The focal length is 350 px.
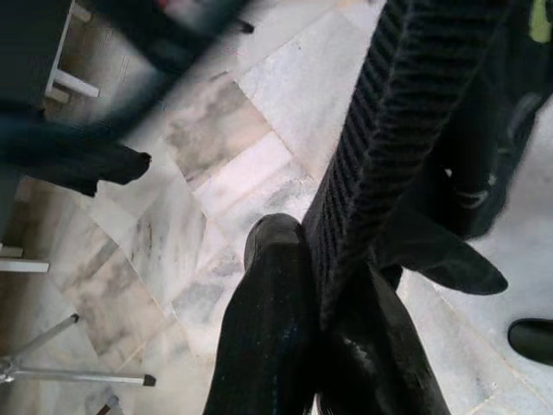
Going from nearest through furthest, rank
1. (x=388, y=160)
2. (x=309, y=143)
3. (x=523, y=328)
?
(x=388, y=160), (x=523, y=328), (x=309, y=143)

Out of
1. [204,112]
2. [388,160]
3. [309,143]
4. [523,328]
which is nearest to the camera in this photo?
[388,160]

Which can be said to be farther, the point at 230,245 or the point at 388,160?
the point at 230,245

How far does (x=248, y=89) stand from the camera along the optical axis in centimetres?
98.0

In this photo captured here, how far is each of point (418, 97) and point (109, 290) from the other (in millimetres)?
1245

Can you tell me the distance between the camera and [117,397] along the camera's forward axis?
1014 millimetres

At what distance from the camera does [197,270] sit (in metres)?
0.949

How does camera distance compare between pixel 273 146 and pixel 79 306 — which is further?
pixel 79 306

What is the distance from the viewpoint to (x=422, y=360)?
0.058 meters

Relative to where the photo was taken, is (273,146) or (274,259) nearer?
(274,259)

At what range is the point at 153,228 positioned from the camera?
1.071 m

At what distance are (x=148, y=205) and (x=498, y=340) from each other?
0.970 meters

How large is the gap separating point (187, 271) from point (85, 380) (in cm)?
36.8

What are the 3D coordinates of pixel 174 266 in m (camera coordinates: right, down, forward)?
(-0.296, 0.172, 0.993)

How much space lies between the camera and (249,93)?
975 mm

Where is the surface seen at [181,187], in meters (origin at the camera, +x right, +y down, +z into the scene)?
(-0.293, -0.057, 1.043)

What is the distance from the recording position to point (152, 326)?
0.993 m

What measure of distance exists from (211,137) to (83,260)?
66.6 cm

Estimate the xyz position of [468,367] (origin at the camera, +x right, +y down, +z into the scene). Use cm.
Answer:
(33.9, 28.7, 61.8)

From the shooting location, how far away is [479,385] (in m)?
0.597

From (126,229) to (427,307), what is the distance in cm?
91.9

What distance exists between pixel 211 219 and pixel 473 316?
652 millimetres

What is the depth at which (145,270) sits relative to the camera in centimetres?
105.3
